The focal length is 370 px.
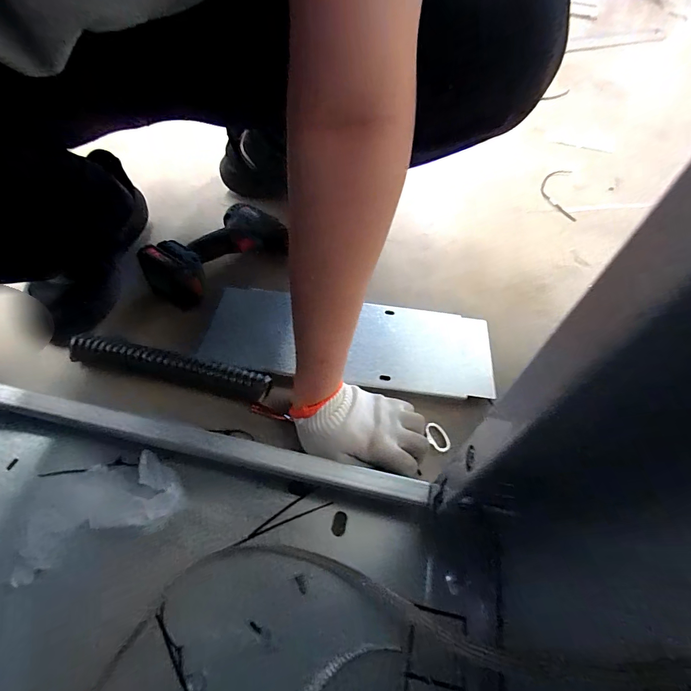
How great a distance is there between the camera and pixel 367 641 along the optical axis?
1.076 feet

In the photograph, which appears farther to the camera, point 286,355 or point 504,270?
point 504,270

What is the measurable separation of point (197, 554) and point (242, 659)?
0.097m

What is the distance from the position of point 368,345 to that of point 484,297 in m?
0.234

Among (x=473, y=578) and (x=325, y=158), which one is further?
(x=473, y=578)

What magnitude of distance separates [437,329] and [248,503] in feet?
1.080

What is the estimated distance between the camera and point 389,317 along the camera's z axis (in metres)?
0.535

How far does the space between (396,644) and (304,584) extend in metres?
0.095

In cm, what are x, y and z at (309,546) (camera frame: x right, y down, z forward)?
(-3.6, 19.9, 36.7)

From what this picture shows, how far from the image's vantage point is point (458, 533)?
0.362 meters

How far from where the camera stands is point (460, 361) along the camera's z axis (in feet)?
1.619

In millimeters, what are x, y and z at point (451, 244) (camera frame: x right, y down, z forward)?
(192, -184, 675)

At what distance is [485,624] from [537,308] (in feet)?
1.475

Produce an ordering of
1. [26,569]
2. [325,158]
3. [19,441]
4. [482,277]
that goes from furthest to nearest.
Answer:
[482,277] → [19,441] → [26,569] → [325,158]

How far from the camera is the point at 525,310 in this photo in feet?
1.939

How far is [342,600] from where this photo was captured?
346 millimetres

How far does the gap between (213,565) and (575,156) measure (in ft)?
3.410

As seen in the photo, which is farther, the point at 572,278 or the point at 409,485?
the point at 572,278

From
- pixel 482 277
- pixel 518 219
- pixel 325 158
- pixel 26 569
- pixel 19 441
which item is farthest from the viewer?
pixel 518 219

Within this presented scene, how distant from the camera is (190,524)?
0.373m

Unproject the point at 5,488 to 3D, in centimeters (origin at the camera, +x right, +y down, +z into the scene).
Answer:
(-35.9, 15.1, 39.2)

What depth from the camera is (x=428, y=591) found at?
0.350 metres

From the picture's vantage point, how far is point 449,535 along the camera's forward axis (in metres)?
0.367
